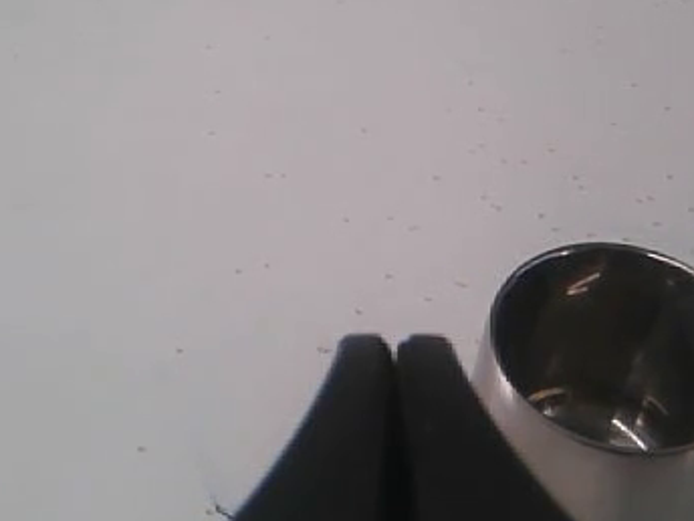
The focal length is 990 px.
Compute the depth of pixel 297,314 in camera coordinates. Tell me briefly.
By my estimate, pixel 297,314 is 35 cm from the camera.
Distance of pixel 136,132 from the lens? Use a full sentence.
Relative to the camera, pixel 136,132 sits at a depth of 42 cm.
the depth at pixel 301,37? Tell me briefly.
The photo places pixel 301,37 at a depth of 48 cm.
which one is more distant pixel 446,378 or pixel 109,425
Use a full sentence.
Of pixel 446,378 and pixel 109,425, the one farther from the camera is pixel 109,425.
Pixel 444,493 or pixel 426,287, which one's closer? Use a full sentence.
Comparing pixel 426,287 and pixel 444,493, the smaller distance from the camera belongs to pixel 444,493.
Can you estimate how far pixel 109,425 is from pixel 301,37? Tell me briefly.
Between pixel 301,37 and pixel 109,425, the distance is 23 cm.
